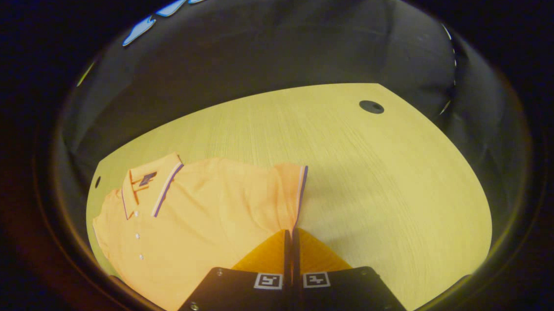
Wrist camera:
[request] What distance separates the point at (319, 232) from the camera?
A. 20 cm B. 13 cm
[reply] B
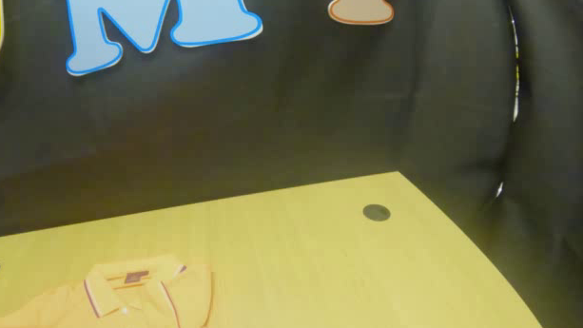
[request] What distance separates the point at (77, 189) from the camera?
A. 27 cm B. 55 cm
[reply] B
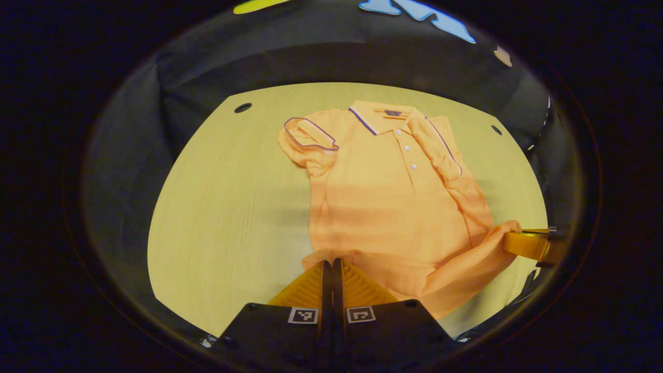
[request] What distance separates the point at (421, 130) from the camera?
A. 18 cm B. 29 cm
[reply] B
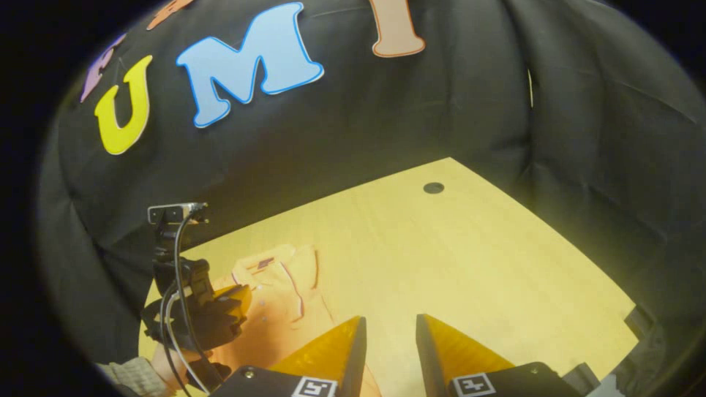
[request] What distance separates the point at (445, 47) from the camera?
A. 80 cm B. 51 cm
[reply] B
